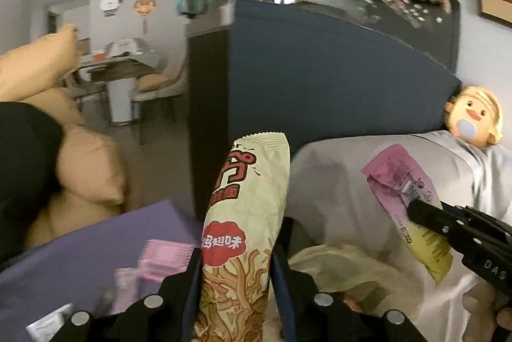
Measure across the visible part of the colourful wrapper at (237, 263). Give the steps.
Real span ≈ 3.0 cm
Opposite edges: (202, 259), (268, 267)
Span in the image = √((268 - 202)² + (267 - 259)²) = 66 px
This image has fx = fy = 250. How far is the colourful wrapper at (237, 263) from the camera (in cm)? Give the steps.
Distance = focal length × real span / span in the image = 250 × 3.0 / 66 = 11.4 cm
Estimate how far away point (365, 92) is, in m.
0.47
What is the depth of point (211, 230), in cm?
11.5
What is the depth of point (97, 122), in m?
2.66
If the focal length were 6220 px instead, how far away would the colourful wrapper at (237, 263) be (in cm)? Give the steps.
Distance = focal length × real span / span in the image = 6220 × 3.0 / 66 = 282.7 cm
